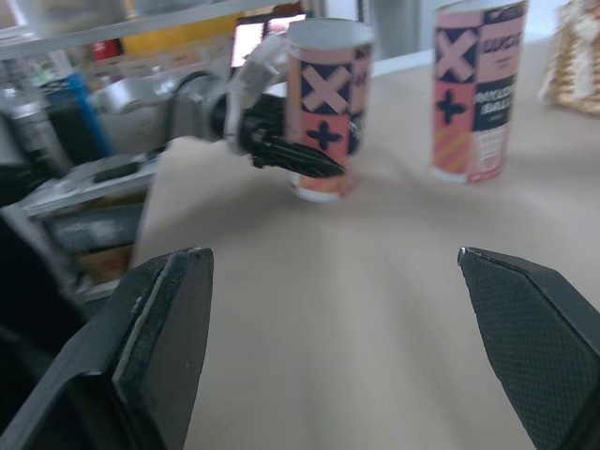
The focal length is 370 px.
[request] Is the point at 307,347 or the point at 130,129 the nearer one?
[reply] The point at 307,347
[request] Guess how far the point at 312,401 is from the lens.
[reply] Approx. 18.8 centimetres
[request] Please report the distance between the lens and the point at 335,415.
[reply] Approx. 18.0 centimetres
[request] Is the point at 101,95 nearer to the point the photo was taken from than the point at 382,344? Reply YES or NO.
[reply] NO
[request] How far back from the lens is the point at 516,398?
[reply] Approx. 7.7 centimetres
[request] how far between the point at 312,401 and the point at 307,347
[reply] Approx. 3.4 centimetres
